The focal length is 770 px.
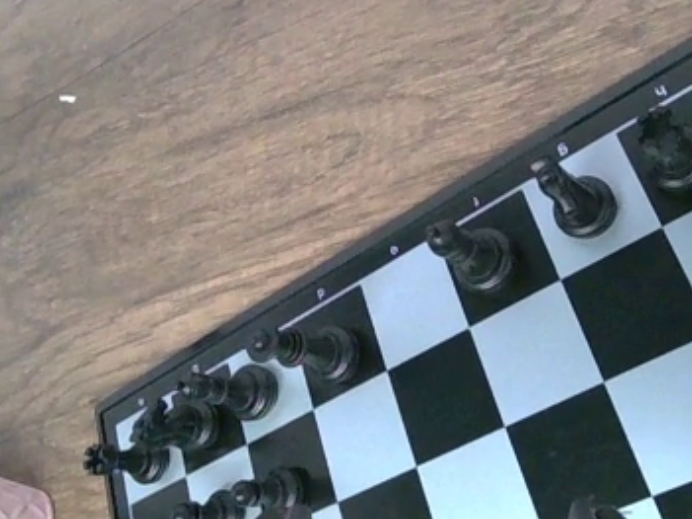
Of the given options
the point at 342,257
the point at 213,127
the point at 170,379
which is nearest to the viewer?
the point at 342,257

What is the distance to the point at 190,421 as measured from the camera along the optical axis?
0.275 m

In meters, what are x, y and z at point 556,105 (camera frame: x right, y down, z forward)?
(0.069, -0.050, 0.247)

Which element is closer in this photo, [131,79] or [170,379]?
[170,379]

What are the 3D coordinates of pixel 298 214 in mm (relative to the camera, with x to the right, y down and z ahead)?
(-18, -18, 305)

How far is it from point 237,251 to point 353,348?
93 millimetres

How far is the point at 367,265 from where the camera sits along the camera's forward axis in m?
0.257

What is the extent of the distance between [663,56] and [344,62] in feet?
0.442

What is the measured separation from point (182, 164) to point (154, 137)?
27 millimetres

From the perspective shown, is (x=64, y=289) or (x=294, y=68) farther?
(x=64, y=289)

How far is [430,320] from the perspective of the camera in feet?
0.779

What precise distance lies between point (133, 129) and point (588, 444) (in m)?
0.272

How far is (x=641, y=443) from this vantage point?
19.1 centimetres

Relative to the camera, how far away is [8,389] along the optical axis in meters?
0.397

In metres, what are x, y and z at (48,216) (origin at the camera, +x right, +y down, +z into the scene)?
(-0.151, -0.022, 0.410)

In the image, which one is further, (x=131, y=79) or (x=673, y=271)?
(x=131, y=79)

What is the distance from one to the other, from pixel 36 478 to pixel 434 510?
22.4 centimetres

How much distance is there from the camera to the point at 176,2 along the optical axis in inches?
15.16

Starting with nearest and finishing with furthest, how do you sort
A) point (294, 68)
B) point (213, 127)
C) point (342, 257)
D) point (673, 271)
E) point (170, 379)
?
point (673, 271), point (342, 257), point (170, 379), point (294, 68), point (213, 127)

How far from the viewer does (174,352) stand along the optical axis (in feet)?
1.085

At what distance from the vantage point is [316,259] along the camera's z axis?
0.966 ft

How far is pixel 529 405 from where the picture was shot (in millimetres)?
212

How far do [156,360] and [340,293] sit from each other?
11.2 centimetres
